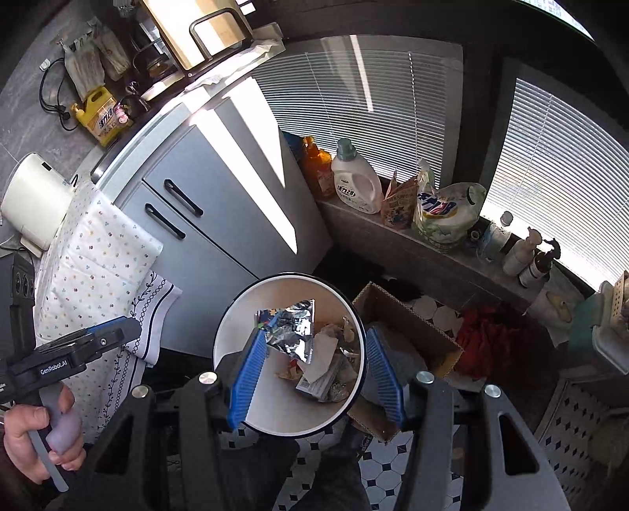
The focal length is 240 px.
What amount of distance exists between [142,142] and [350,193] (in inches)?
22.88

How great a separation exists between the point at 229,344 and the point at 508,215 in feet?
2.126

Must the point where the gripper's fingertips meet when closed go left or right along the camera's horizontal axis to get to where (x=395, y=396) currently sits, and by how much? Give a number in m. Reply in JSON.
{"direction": "right", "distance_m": 0.026}

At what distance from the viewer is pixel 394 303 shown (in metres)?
0.568

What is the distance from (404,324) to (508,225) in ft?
1.243

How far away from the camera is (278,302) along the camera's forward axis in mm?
408

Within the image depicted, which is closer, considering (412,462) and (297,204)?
(412,462)

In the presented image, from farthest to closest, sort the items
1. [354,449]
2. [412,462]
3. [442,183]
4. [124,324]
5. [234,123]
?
1. [354,449]
2. [442,183]
3. [234,123]
4. [124,324]
5. [412,462]

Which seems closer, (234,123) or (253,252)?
(234,123)

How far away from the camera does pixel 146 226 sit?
396mm

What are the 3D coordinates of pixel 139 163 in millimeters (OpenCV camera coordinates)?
(-311, -189, 315)

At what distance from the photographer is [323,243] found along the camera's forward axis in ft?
3.265

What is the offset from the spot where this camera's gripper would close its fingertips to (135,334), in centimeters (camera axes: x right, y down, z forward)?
(-15.2, 1.8, 2.8)

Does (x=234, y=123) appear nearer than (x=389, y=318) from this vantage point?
Yes

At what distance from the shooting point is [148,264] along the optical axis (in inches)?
15.42

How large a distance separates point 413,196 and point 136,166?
0.637 meters

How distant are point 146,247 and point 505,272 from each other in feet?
2.884

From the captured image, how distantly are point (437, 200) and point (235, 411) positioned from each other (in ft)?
1.918

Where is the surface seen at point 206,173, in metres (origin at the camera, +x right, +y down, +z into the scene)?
(-0.232, -0.207, 0.456)

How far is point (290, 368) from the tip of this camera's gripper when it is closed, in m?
0.429

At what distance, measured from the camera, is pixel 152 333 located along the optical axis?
454 mm

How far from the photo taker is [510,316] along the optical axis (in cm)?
59.0

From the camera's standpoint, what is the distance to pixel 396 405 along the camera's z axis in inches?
2.68

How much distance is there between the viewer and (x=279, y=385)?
45.8 centimetres

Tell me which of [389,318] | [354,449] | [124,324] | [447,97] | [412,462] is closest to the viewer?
[412,462]

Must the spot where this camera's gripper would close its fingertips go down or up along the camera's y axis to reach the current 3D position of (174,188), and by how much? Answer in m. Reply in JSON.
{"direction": "up", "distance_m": 0.194}

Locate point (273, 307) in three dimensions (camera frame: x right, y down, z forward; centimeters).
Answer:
(-7.2, 6.6, 41.6)
